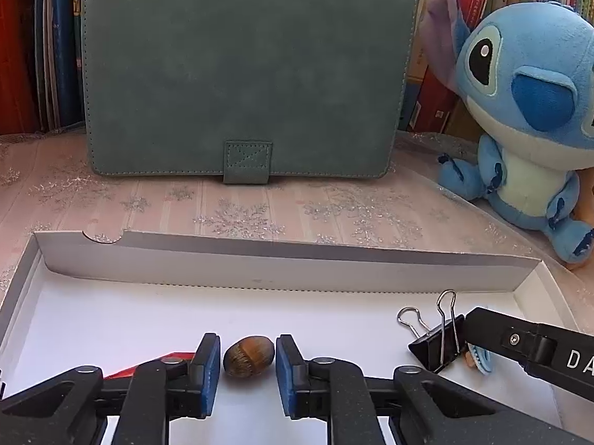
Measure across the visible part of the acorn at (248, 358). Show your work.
True size: about 1.8 cm
Endpoints: (245, 337), (252, 377)
Apparent size = sqrt((252 - 245)^2 + (377 - 337)^2) = 41 px
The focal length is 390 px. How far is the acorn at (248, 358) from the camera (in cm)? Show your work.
Depth = focal length * true size / apparent size = 390 * 1.8 / 41 = 17.1 cm
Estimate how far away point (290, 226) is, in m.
0.247
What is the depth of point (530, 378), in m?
0.180
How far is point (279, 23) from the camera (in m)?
0.211
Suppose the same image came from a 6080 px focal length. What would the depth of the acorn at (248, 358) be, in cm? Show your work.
Depth = focal length * true size / apparent size = 6080 * 1.8 / 41 = 266.9 cm
